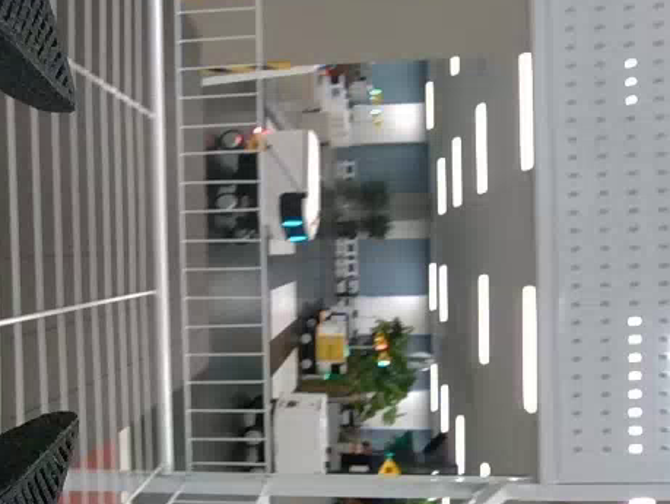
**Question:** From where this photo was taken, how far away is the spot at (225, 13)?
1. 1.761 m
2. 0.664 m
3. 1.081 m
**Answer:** 1

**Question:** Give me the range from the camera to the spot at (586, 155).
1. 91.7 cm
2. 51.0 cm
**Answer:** 2

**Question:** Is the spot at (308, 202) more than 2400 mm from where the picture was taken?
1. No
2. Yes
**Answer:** 2

